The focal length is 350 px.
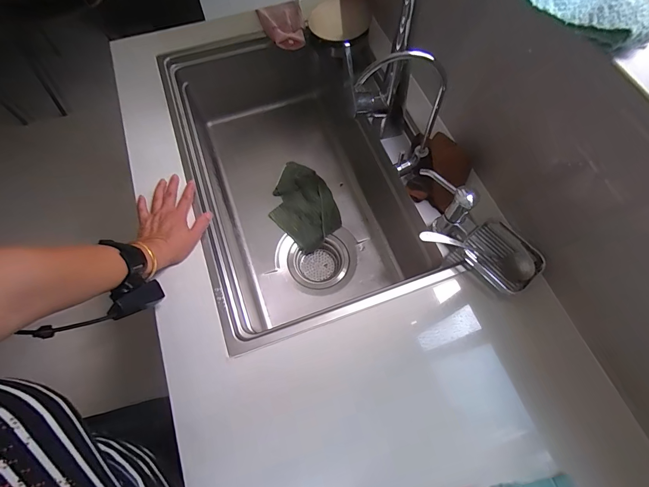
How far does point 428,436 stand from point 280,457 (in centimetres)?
20.8

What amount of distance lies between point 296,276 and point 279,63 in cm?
51.2

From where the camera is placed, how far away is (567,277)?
57.0cm

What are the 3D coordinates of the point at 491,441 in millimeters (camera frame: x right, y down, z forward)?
(230, 273, 476)

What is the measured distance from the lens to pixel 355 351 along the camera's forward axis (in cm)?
53.0

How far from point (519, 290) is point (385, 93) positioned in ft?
1.360

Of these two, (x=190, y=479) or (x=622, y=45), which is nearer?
(x=622, y=45)

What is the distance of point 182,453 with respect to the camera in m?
0.469

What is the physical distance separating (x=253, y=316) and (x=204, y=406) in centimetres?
19.8

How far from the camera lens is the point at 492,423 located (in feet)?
1.597

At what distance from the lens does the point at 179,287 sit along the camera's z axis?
1.810 ft

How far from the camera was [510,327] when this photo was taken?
0.574 meters

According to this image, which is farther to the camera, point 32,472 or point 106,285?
point 106,285

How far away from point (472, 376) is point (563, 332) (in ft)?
0.559

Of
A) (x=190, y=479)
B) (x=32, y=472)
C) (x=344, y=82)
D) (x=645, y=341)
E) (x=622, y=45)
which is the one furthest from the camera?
(x=344, y=82)

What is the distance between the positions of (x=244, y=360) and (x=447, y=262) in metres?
0.369

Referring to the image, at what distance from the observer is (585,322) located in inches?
21.43

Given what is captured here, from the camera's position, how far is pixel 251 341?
52.5 centimetres

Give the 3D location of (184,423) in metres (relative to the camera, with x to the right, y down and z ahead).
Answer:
(-0.194, 0.249, 0.480)

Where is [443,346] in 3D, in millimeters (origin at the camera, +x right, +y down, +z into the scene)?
(180, 156, 525)

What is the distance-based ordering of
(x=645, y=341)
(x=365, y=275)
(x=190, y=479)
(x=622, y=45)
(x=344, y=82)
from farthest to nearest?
(x=344, y=82), (x=365, y=275), (x=645, y=341), (x=190, y=479), (x=622, y=45)

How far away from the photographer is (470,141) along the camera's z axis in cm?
63.4
